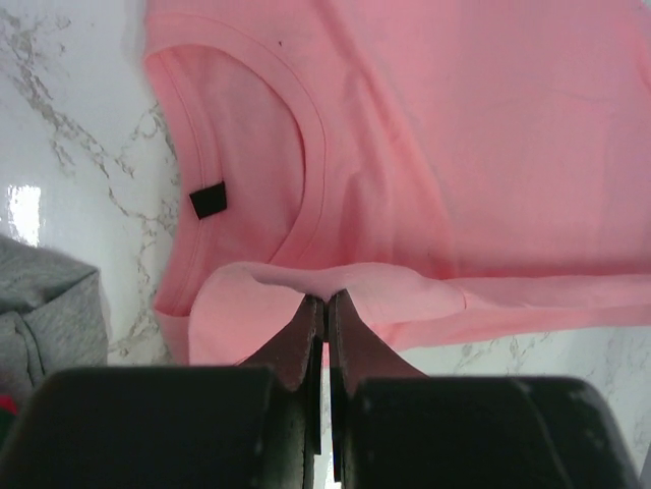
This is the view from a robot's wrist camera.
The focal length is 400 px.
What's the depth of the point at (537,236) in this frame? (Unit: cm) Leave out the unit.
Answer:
37.8
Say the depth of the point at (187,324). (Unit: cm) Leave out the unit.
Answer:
24.4
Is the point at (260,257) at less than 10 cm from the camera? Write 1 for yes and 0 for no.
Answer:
0
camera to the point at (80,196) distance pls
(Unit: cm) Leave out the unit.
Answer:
20.7
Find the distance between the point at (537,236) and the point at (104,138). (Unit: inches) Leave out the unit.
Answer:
14.2
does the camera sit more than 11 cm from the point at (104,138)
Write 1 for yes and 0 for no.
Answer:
1
